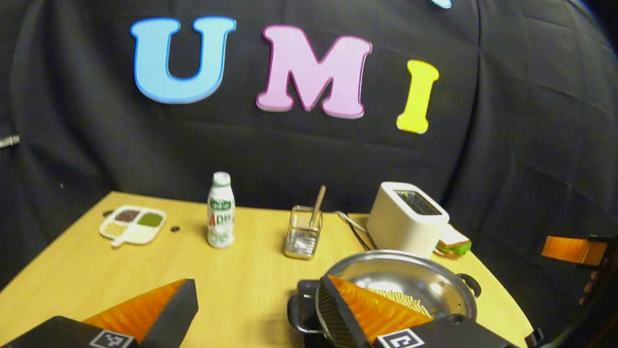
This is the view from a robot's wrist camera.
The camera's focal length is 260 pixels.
[INFO] extra depth of the spot at [284, 26] over the spot at [148, 306]: 539 mm
[INFO] d(the spot at [284, 26], the spot at [121, 217]): 778 mm
[INFO] nearer to lens (the spot at [168, 206] / the spot at [121, 217]): the spot at [121, 217]
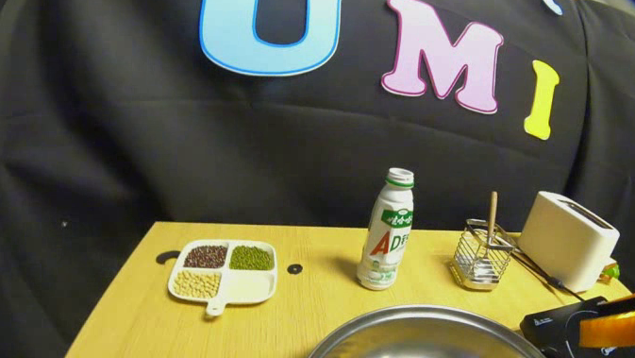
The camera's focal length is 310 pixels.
[INFO] extra depth of the spot at [481, 292] over the spot at [173, 305]: 115 mm
[INFO] d(the spot at [173, 305], the spot at [481, 292]): 512 mm
[INFO] nearer to lens (the spot at [231, 157] / the spot at [417, 206]): the spot at [231, 157]
